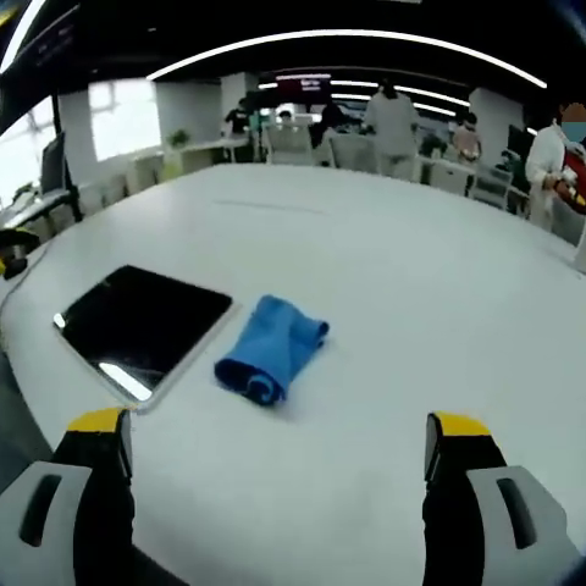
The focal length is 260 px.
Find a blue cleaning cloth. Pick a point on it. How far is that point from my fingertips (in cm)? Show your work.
Where the fingertips would meet: pixel (291, 404), depth ~ 12.8 cm
Blue cleaning cloth: pixel (280, 341), depth ~ 20.4 cm
Forward = object depth - fingertip depth = 20.4 - 12.8 = 7.6 cm
Right of the fingertips ~ -0.3 cm
Down from the fingertips ~ -2.2 cm
Distance = sqrt(forward**2 + right**2 + down**2) = sqrt(7.6**2 + (-0.3)**2 + (-2.2)**2) = 7.9 cm
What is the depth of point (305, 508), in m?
0.123
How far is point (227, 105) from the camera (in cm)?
509.2
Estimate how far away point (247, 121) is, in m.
3.718
